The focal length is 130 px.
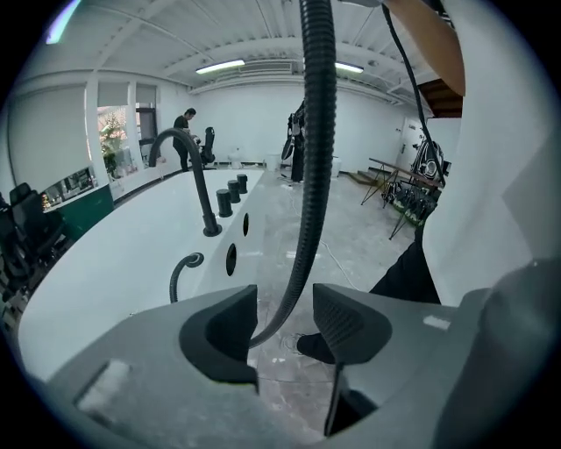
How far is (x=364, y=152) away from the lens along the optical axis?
3305 millimetres

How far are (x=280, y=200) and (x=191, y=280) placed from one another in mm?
1753

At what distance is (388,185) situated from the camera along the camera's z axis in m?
2.16

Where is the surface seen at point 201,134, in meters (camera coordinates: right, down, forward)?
(-2.532, -2.708, 3.341)

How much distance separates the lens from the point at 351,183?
289.8cm

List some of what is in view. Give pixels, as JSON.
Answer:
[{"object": "hose", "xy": [315, 131]}]

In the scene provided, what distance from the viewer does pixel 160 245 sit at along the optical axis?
2.203ft

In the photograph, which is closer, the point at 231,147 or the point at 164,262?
the point at 164,262

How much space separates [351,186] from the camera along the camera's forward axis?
2.73 m

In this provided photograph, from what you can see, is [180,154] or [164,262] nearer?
[164,262]

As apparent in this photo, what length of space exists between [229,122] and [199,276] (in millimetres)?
4405

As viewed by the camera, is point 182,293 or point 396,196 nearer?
point 182,293

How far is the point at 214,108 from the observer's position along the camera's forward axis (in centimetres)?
292.8

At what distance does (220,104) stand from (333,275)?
477.3 cm

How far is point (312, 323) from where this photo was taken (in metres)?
0.60

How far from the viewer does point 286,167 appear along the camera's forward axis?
3.66m

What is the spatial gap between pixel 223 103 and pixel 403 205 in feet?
16.34

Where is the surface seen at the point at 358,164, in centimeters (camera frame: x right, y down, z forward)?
(232.8, -171.4, 352.3)
